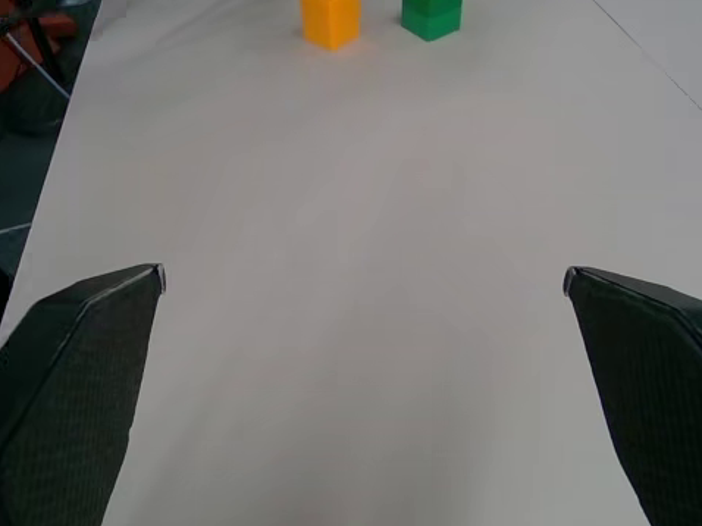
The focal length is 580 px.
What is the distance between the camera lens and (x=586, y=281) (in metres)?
0.098

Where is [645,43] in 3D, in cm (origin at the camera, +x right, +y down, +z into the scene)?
(20.1, -15.1, 39.2)

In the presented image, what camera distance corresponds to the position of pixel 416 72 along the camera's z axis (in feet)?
1.240

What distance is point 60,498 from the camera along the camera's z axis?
0.065 meters

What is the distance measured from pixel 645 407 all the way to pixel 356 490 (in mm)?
144

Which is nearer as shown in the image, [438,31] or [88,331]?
[88,331]

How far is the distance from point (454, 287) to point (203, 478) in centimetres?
13.0

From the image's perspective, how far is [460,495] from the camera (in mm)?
201

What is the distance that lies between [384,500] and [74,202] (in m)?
0.230

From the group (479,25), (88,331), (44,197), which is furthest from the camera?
(479,25)

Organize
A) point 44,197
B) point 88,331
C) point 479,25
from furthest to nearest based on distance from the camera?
point 479,25
point 44,197
point 88,331

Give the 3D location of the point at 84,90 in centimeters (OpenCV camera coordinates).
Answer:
(-18.5, -12.0, 38.8)

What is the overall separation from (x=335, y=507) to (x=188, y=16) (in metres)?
0.389

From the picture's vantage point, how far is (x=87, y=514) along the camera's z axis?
72 mm

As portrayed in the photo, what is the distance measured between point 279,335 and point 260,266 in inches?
1.59

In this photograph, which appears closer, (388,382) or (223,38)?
(388,382)

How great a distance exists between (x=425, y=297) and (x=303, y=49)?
232 millimetres

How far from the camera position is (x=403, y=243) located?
280 millimetres

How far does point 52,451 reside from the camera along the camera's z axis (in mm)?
62

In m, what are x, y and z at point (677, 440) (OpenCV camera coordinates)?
(0.041, 0.022, 0.074)

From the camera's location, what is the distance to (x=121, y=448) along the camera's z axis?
83 mm

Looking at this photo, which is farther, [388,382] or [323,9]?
[323,9]

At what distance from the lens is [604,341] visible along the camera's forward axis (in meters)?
0.093
